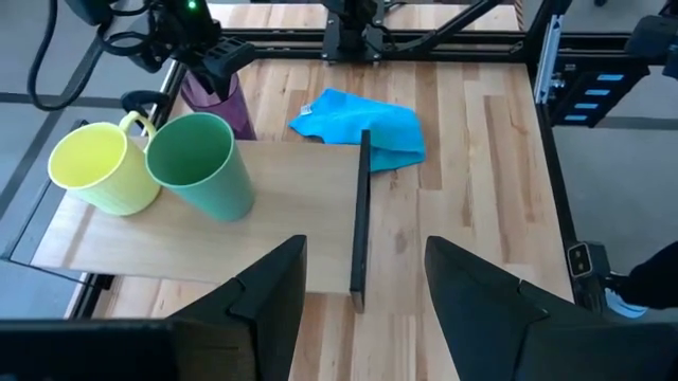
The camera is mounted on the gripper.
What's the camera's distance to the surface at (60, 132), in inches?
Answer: ~72.6 in
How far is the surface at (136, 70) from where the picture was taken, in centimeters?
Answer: ~202.6 cm
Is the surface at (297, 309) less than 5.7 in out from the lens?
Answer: yes
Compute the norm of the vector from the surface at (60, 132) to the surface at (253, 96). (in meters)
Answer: ~1.764 m
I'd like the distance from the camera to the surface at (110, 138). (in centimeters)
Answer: ~40.2 cm
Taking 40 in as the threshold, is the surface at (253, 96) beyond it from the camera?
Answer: no
